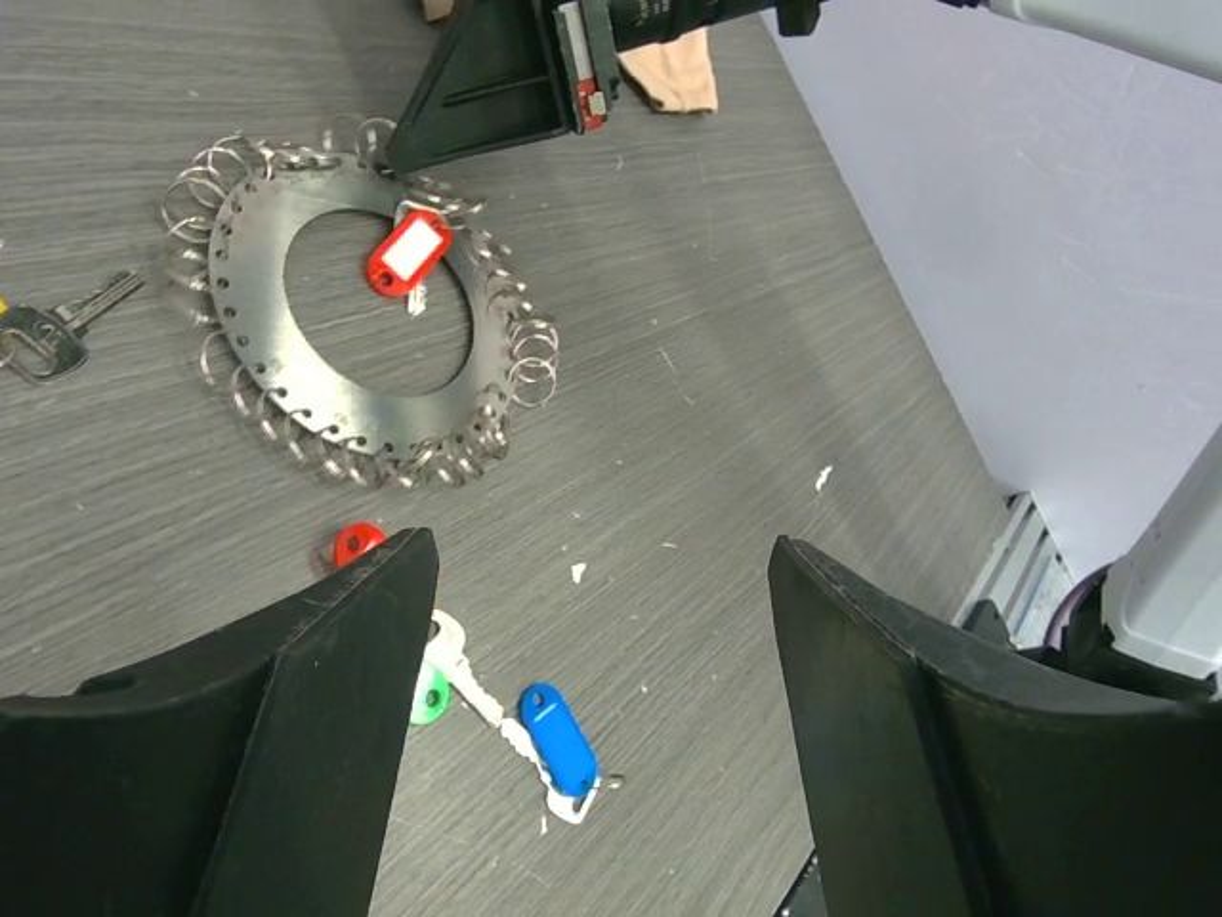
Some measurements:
Considering the location of the red key tag at (417, 243), what displacement along the camera's left/right, up/down and forward/back would the beige cloth at (673, 71) need to reach it?
(1) 5 inches to the left / 7 inches up / 8 inches back
(2) 5 inches to the right / 7 inches up / 8 inches back
(3) 5 inches to the left / 7 inches down / 8 inches back
(4) 5 inches to the right / 7 inches down / 8 inches back
Answer:
3
Is the red key tag narrower than 2 inches or not?
(1) No
(2) Yes
Answer:
2
